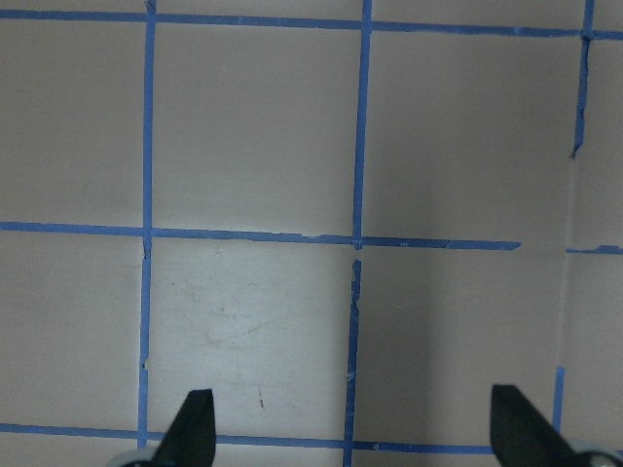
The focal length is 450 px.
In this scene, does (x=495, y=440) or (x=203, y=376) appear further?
(x=203, y=376)

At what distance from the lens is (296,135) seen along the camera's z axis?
0.511 meters

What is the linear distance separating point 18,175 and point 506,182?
21.93 inches

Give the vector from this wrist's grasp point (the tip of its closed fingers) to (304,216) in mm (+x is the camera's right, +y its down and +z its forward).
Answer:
(-24, -79, 356)

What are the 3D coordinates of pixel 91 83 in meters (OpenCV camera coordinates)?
(-0.252, -0.172, 0.510)

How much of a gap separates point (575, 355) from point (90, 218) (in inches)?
22.94

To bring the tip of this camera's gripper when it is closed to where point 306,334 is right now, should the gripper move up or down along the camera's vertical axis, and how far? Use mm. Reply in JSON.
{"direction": "down", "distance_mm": 57}

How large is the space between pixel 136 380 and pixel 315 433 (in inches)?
8.60

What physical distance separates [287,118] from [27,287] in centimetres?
35.9

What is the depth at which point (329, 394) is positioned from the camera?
0.527m

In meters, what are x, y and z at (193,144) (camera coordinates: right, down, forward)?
(-0.137, -0.103, 0.513)

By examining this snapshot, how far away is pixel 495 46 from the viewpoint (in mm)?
504

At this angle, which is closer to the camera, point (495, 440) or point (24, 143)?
point (495, 440)

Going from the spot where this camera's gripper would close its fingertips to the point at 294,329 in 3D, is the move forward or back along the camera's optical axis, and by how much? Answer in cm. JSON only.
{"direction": "forward", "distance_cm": 36.3}

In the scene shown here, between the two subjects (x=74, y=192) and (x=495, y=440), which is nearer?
(x=495, y=440)

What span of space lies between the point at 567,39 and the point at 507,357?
1.203 ft

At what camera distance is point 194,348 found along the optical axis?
0.525 metres

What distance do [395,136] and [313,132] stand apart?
93mm

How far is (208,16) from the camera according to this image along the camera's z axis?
50.5 centimetres

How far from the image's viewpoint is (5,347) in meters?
0.527

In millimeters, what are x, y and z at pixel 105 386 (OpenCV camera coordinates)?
(-244, 178, 528)

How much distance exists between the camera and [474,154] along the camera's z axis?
51.1 cm

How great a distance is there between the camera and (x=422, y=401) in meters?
0.527

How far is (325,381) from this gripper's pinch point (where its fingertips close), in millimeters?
383

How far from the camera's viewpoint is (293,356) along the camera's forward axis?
1.722 ft
